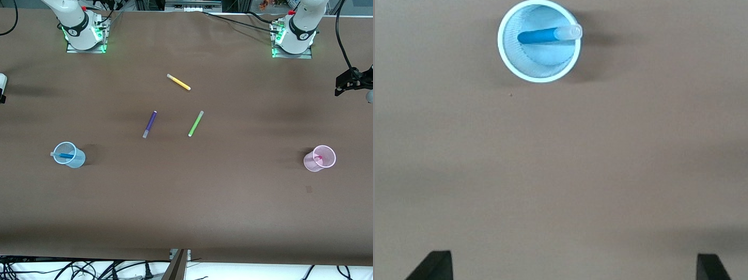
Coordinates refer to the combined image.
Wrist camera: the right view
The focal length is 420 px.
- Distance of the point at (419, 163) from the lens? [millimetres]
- 616 millimetres
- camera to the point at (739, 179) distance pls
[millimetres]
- 570 millimetres
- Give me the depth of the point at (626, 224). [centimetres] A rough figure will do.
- 61 centimetres
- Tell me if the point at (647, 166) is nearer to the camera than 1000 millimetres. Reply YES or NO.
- YES
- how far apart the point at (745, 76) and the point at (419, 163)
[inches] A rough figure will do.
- 18 inches
